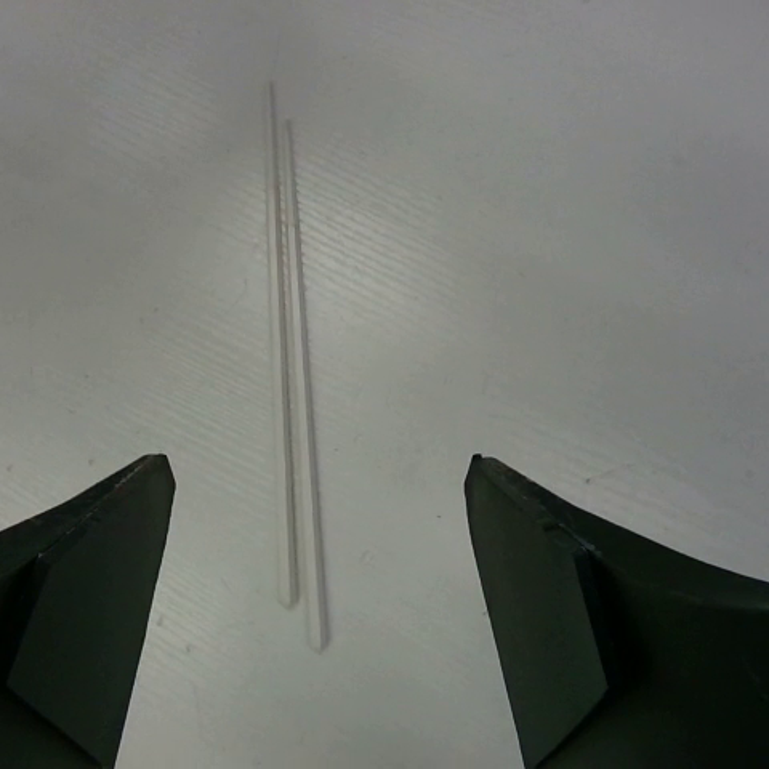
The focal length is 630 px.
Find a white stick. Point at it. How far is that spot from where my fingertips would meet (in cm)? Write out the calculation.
Where the fingertips would meet: pixel (315, 470), depth ≈ 14.9 cm
White stick: pixel (308, 500), depth ≈ 26.8 cm
Forward = object depth − fingertip depth = 26.8 − 14.9 = 11.9 cm
Right of the fingertips ≈ -0.3 cm
Down from the fingertips ≈ 2.9 cm
Straight-line distance = √(forward² + right² + down²) = √(11.9² + (-0.3)² + 2.9²) = 12.3 cm
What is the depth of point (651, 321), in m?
0.262
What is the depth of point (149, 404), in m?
0.282
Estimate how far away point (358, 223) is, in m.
0.279
